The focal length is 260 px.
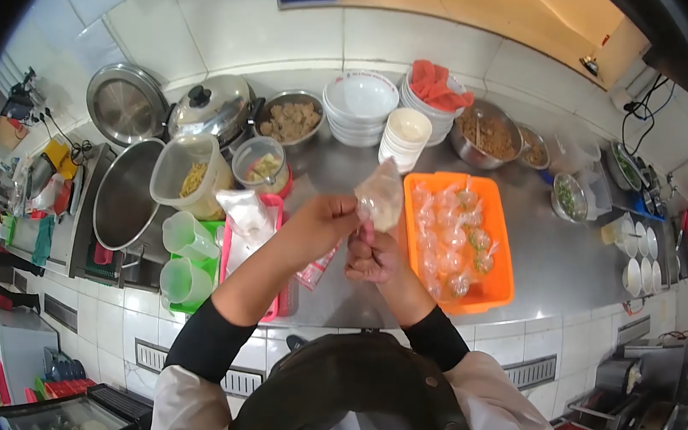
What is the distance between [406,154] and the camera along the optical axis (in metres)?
0.55

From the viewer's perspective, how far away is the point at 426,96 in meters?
0.51

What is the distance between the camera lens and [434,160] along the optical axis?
0.71 m

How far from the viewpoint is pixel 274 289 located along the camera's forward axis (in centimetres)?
24.1

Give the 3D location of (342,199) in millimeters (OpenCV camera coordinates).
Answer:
(-2, -16, 276)

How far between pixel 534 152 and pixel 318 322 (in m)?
0.82

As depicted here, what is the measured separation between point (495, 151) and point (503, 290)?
0.37m

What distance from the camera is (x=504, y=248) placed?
50.9 centimetres

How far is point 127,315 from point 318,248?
2162mm

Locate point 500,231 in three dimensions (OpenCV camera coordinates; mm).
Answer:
(362, 29, 526)

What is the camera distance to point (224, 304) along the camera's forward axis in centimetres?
23.2

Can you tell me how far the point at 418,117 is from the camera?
0.52 m

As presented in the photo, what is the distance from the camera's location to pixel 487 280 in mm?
546

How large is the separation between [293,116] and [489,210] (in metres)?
0.57

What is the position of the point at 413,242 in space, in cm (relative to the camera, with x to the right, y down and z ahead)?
(13.9, 5.4, 50.5)

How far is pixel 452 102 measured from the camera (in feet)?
1.66

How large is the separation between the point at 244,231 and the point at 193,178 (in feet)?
0.67

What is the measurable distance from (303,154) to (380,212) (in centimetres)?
45.8
